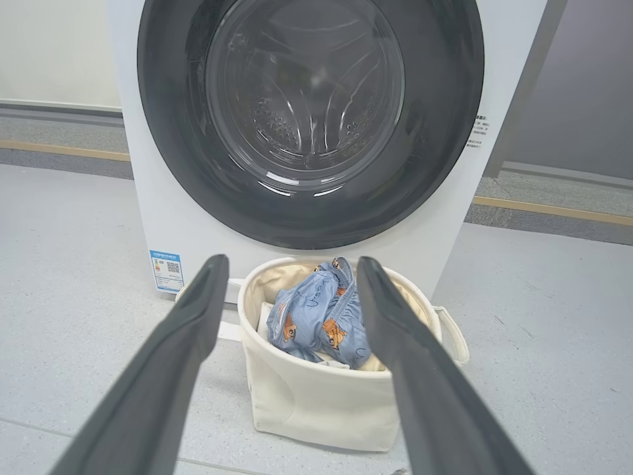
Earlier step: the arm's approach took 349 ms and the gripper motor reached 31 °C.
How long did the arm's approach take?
The arm's approach took 349 ms.

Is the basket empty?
No, it isn't.

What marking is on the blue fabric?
It has orange-brown cartoon animal prints and some dark lettering.

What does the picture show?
A gripper reaches toward a cream basket holding blue fabric, in front of a white front-loading washing machine on a pale floor.

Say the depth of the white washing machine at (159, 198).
24.1 inches

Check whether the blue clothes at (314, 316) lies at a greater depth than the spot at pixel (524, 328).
no

